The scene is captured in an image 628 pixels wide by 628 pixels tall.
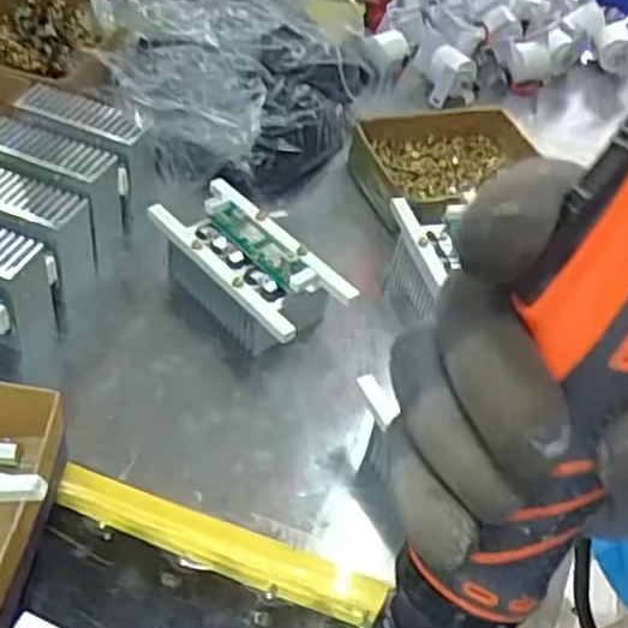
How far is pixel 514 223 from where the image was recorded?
0.174 metres

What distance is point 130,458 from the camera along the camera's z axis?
57.0 centimetres

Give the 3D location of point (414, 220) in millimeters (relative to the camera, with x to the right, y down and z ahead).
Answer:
(90, -83, 724)

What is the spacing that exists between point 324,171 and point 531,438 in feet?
2.286

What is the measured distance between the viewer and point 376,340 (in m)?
0.685

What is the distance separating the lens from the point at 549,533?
20.3 centimetres

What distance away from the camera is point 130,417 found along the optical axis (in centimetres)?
59.7

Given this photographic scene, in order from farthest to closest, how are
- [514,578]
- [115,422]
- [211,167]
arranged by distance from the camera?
[211,167], [115,422], [514,578]

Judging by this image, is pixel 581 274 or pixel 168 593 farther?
pixel 168 593

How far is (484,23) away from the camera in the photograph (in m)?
1.043

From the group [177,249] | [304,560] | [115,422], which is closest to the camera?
[304,560]

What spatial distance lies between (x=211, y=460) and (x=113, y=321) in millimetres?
160

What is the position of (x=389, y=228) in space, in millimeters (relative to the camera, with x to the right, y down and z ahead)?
(73, -82, 782)

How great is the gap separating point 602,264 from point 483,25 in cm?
93.6

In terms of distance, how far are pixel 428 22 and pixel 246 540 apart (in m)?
0.717

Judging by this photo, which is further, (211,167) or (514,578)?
(211,167)

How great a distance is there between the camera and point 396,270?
0.737 metres

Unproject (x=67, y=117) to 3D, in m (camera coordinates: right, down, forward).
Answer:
(-0.214, -0.171, 0.701)

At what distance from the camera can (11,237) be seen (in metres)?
0.589

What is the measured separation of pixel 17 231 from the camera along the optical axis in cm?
59.4

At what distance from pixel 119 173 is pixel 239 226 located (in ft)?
0.390

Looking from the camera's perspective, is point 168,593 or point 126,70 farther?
point 126,70

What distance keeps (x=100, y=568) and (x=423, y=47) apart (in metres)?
0.719
